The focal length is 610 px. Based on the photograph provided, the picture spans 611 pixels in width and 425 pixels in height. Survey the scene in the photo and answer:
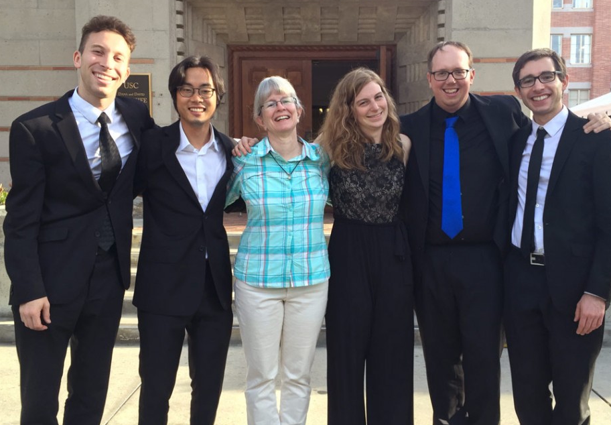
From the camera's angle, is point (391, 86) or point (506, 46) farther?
point (391, 86)

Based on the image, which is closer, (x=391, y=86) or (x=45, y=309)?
(x=45, y=309)

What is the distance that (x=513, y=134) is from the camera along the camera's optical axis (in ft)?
11.3

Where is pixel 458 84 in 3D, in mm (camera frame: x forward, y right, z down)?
(3419, 862, -719)

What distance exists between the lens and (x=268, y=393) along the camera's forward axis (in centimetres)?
330

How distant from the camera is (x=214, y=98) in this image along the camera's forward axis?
328 centimetres

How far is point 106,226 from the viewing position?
3108 mm

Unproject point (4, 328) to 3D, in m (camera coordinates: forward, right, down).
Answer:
(5.94, -2.91, 1.12)

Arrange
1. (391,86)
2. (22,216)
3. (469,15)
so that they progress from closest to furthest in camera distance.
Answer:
1. (22,216)
2. (469,15)
3. (391,86)

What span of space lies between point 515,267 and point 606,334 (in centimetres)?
316

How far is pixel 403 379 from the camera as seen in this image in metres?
3.35

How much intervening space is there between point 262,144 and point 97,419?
5.54 ft

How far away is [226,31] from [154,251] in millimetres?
5972

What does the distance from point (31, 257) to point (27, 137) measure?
56cm

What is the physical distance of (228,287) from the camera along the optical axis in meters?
3.36

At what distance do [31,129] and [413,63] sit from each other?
6347 millimetres

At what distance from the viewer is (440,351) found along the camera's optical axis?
11.4ft

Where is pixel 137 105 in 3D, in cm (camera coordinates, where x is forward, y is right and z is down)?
(346, -95, -60)

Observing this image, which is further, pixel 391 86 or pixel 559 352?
pixel 391 86

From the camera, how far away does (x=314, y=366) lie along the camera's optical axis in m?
5.28

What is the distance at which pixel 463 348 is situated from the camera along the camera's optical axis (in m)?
3.39

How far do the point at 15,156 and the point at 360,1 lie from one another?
586 centimetres

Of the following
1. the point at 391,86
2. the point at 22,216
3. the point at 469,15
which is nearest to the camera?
the point at 22,216
